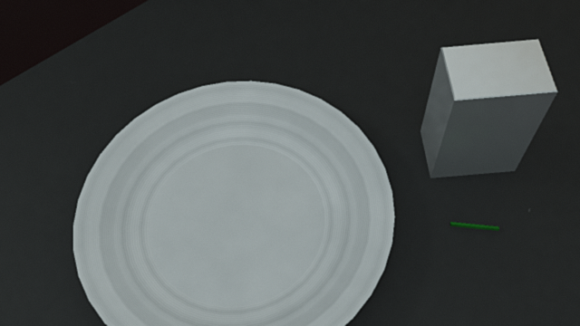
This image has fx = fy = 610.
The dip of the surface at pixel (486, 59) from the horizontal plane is 0°.
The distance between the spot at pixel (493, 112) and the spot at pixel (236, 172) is 201 mm.
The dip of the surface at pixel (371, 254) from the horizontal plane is 25°.
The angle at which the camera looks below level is 59°.
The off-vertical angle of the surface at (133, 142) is 65°.
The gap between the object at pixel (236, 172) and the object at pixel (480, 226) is 49 mm.
